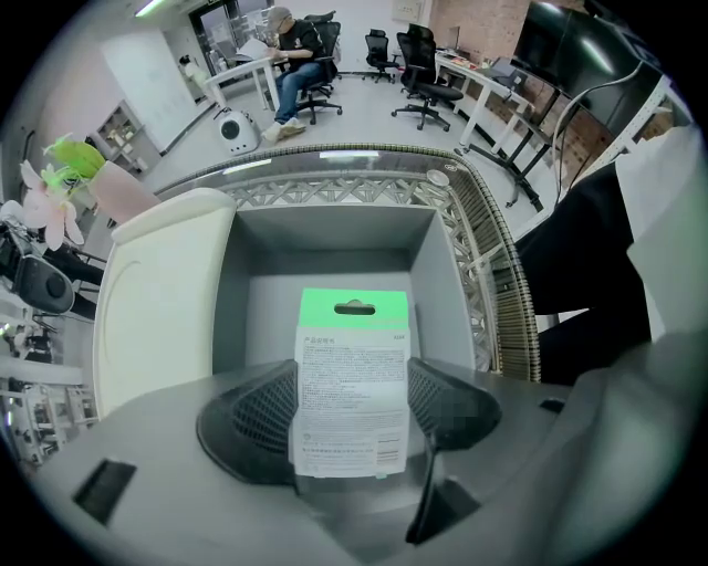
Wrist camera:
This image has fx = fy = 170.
Query: Give me the depth of the spot at pixel (266, 153).
Result: Along the camera's viewing axis, the spot at pixel (266, 153) is 0.21 metres out.
Query: Less than 0.1 metres from the camera: is that where the spot at pixel (462, 166) is? Yes or no?
Result: no
Query: Please report the distance between the lens and the spot at pixel (315, 137).
Result: The spot at pixel (315, 137) has a depth from the camera of 1.29 metres.
Query: How far away does the spot at pixel (282, 140) sit from the point where this was shot?
Result: From where the picture was taken, the spot at pixel (282, 140) is about 1.27 metres away.
Query: Tell me how far into the scene the spot at pixel (294, 130) sits, measured from the camera.
Result: The camera depth at the spot at pixel (294, 130) is 1.23 metres.
Query: What is the true 3D distance from the spot at pixel (294, 130) to the spot at pixel (266, 153)?
Result: The distance from the spot at pixel (294, 130) to the spot at pixel (266, 153) is 1.65 metres.
Query: I'd like the distance from the camera to the spot at pixel (427, 140).
Result: Relative to the camera, the spot at pixel (427, 140) sits at a depth of 1.31 metres.
